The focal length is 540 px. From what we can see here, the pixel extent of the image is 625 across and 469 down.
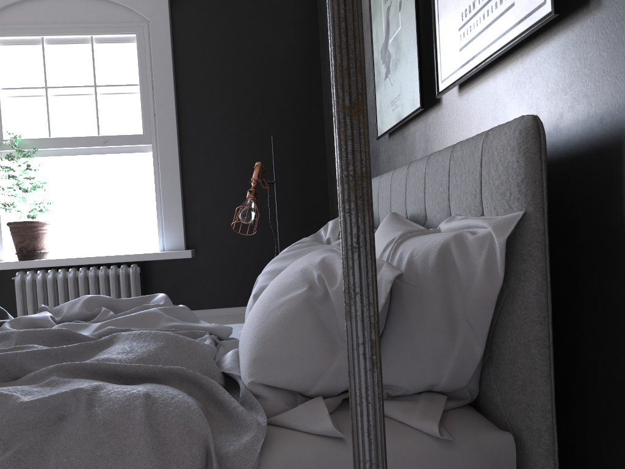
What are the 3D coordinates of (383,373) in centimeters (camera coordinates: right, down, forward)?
(19, 33, 141)

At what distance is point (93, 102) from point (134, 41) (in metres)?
0.67

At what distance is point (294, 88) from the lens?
5.22 m

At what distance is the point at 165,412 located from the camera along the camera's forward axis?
1261 millimetres

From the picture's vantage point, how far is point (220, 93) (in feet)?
16.9

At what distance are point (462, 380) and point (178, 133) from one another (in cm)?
428

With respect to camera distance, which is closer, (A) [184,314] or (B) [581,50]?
(B) [581,50]

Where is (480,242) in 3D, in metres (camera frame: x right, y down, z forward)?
(0.40, -0.01, 1.30)

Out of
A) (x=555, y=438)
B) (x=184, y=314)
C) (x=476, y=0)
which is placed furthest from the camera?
(x=184, y=314)

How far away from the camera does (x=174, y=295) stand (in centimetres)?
516

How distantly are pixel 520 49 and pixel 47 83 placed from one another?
4.60 meters

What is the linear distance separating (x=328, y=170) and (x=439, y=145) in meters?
3.10

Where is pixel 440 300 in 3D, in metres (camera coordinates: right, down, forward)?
(0.32, 0.14, 1.37)

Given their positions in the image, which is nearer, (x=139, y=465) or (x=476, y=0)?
(x=139, y=465)

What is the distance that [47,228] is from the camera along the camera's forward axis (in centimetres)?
480

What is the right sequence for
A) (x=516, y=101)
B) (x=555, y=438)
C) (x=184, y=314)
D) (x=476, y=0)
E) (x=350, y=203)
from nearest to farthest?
1. (x=350, y=203)
2. (x=555, y=438)
3. (x=516, y=101)
4. (x=476, y=0)
5. (x=184, y=314)

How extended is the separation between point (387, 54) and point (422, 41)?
379 mm

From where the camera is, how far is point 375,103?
295cm

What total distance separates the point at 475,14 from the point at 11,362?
5.76 ft

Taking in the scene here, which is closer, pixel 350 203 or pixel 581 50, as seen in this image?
pixel 350 203

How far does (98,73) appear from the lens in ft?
16.2

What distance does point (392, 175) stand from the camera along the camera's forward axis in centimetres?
230

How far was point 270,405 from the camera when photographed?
4.49 feet
